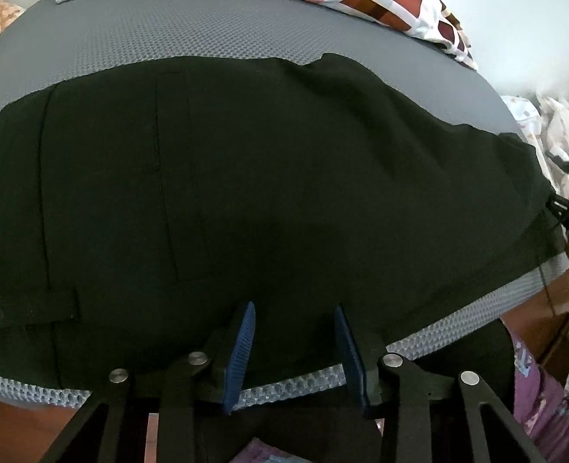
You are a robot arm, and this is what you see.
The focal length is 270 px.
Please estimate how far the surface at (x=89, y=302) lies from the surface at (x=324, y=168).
~0.158 m
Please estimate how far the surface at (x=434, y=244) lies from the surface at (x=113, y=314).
~0.215 m
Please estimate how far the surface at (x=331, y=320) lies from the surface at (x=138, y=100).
~0.185 m
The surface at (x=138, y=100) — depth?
~0.147 m
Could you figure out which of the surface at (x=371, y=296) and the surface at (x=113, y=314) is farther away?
The surface at (x=371, y=296)
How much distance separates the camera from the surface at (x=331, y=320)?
~0.139 m
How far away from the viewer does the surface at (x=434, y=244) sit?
~0.184 m
